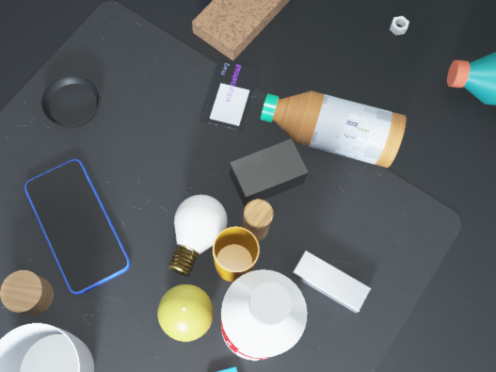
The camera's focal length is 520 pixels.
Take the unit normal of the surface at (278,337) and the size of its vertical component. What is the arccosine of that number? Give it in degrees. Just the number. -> 59
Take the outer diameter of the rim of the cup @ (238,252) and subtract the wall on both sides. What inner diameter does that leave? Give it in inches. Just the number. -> 1.7
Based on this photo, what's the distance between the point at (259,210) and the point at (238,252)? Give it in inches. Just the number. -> 2.6
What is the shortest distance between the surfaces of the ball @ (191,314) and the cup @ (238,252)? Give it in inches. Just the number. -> 1.0
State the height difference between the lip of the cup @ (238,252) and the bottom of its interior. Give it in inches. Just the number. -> 2.4
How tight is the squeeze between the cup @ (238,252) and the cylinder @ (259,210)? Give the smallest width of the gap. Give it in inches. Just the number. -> 0.3
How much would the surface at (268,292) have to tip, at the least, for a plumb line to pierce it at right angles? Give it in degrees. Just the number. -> 0
